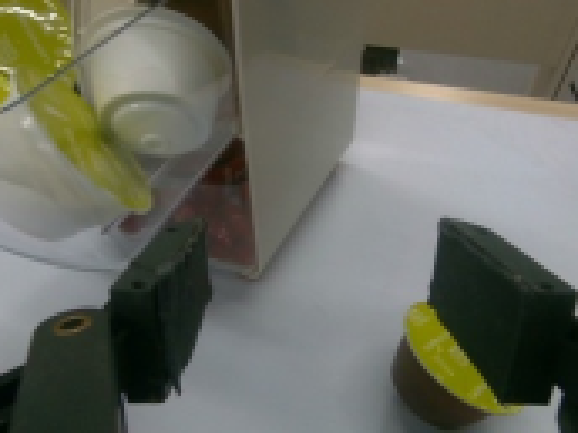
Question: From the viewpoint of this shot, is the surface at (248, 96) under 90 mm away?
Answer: no

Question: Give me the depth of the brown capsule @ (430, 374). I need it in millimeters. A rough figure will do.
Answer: The brown capsule @ (430, 374) lies at roughly 142 mm from the camera.

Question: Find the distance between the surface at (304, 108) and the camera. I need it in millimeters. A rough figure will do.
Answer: The surface at (304, 108) appears at a camera distance of 202 mm.

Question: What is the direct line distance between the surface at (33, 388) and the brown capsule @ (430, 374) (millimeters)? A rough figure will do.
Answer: The 3D distance between the surface at (33, 388) and the brown capsule @ (430, 374) comes to 129 mm.

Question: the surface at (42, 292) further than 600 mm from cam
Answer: no

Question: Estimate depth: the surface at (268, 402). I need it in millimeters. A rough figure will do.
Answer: Measured from the camera, the surface at (268, 402) is 179 mm away.

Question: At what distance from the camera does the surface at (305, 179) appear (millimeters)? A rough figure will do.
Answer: The distance from the camera to the surface at (305, 179) comes out to 238 mm.

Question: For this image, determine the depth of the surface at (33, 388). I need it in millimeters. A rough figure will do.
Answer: From where the picture was taken, the surface at (33, 388) is about 51 mm away.

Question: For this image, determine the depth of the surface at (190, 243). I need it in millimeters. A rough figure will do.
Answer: From the lens, the surface at (190, 243) is about 86 mm away.

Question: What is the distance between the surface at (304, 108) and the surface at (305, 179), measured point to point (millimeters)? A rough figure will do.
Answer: The segment joining the surface at (304, 108) and the surface at (305, 179) has a length of 48 mm.

